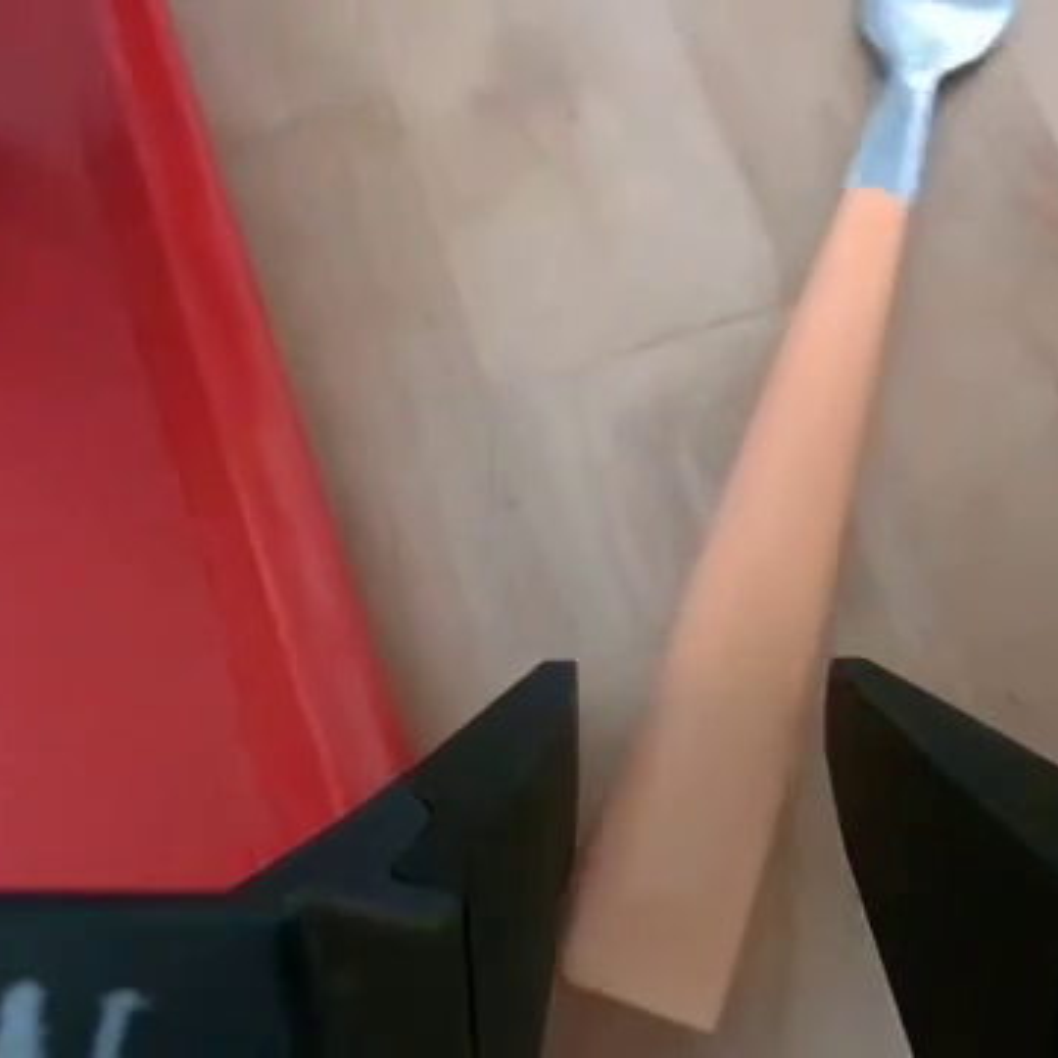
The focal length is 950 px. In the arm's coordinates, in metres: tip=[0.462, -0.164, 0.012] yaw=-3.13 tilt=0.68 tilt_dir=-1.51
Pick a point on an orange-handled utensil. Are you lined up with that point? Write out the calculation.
Orange-handled utensil: at (765, 559)
Spot straight below the gripper: (699, 696)
Gap right in the image ≈ 0.008 m
Gap up in the image ≈ 0.017 m
Image right, in the arm's axes = (cos(yaw), sin(yaw)) = (cos(-3.13), sin(-3.13)) = (-1.000, -0.012)
Image up, in the arm's axes = (-sin(yaw), cos(yaw)) = (0.012, -1.000)
Move = gap right * image right + gap up * image up = 0.008 * (-1.000, -0.012) + 0.017 * (0.012, -1.000) = (-0.008, -0.017) m
New position = tip + move = (0.462, -0.164) + (-0.008, -0.017) = (0.454, -0.181) m
Length of the move = sqrt((-0.008)^2 + (-0.017)^2) = 0.019 m
Lined up (within 0.02 m)? 0.019 < 0.02, so yes
